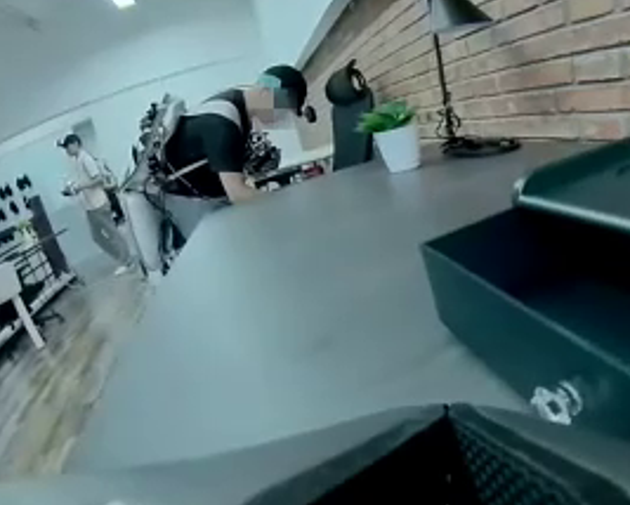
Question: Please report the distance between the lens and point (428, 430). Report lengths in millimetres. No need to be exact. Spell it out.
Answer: Ninety-four millimetres.

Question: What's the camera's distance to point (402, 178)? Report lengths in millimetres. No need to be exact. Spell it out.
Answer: Seven hundred forty-four millimetres.

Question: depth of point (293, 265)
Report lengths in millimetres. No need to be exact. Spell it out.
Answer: Four hundred fifty millimetres.

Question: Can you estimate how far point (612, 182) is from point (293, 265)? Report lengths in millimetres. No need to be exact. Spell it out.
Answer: Three hundred fifty-six millimetres.

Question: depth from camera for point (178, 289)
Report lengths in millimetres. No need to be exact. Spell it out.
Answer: Five hundred twenty-four millimetres.

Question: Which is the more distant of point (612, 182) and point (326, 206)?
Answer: Point (326, 206).

